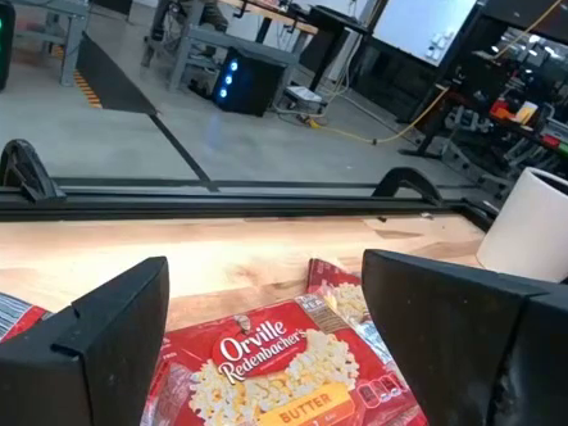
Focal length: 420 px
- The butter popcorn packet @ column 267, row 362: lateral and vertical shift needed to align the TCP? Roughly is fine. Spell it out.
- Right by sixteen millimetres; down by one hundred thirty-one millimetres
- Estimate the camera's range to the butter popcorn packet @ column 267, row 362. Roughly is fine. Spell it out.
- Two hundred sixty-one millimetres
